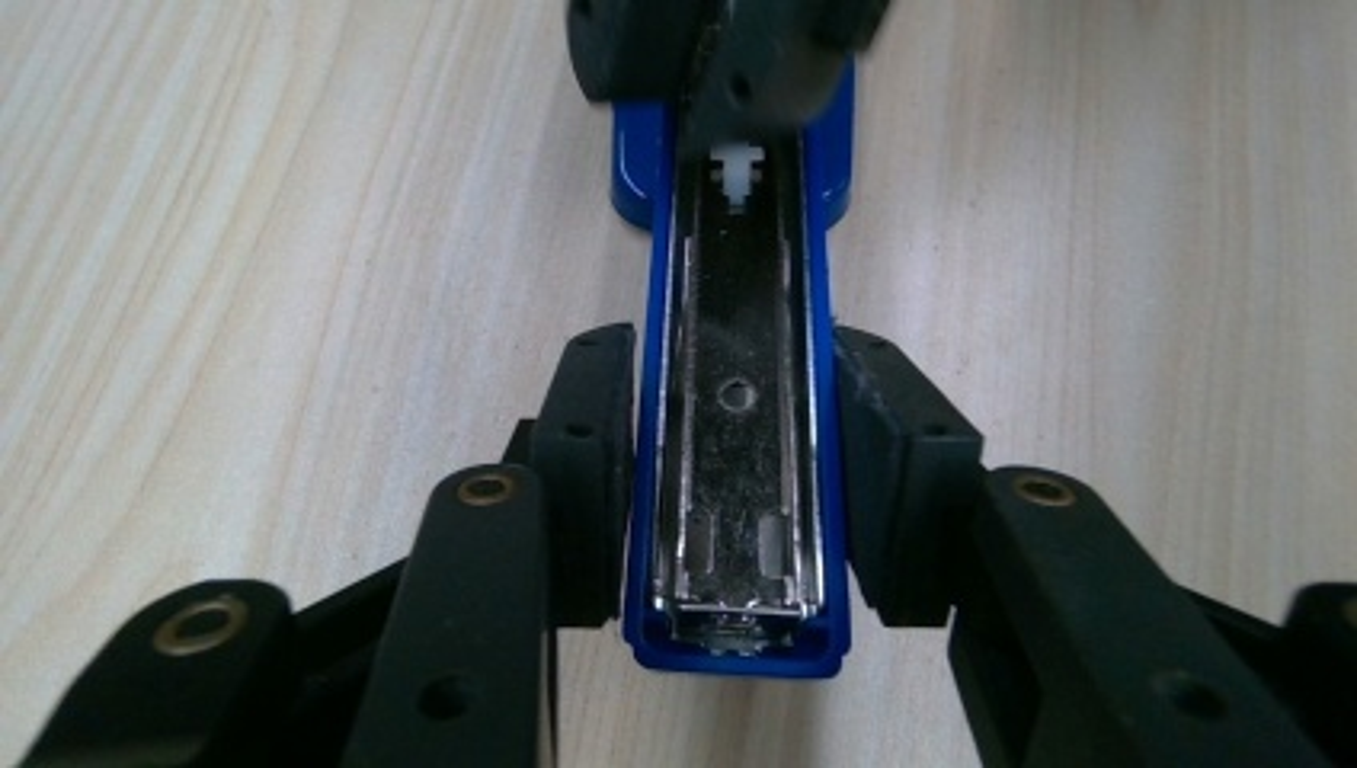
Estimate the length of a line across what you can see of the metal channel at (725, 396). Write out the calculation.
Real span ≈ 1.8 cm
Endpoints: (664, 396), (811, 396)
Span in pixels = 811 - 664 = 147 px
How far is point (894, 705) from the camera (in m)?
0.12
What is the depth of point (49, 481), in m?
0.14
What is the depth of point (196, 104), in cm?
16.1
